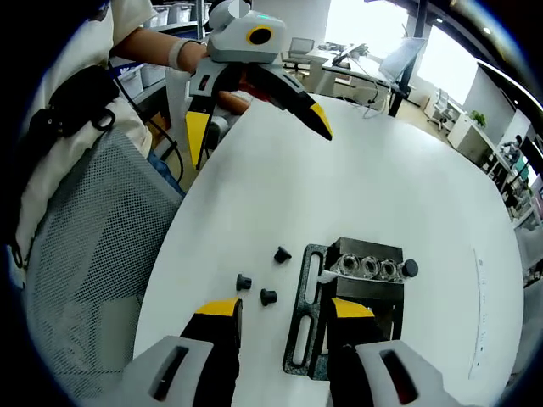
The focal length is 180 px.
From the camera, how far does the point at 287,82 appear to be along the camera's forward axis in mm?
174

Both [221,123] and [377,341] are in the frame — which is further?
[221,123]

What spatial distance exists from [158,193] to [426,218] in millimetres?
440

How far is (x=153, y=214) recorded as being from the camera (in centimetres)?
21.3

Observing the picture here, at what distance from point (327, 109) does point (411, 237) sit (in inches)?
15.05

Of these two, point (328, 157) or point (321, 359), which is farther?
point (328, 157)

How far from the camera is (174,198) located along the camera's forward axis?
0.24 metres

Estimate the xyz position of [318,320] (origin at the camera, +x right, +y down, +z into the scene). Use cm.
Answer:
(4.0, 11.0, 16.1)

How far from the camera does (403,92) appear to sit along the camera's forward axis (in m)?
0.46

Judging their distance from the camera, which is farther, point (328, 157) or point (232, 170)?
point (328, 157)

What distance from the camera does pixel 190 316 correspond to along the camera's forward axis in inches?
6.29

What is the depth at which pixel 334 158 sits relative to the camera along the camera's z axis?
0.30m

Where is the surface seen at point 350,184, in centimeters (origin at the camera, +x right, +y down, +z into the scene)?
(11.3, -4.9, 27.0)

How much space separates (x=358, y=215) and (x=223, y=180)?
0.21m

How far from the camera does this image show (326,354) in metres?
0.13

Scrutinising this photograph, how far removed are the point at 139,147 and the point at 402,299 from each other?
1.269 feet

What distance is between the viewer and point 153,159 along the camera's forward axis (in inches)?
9.55
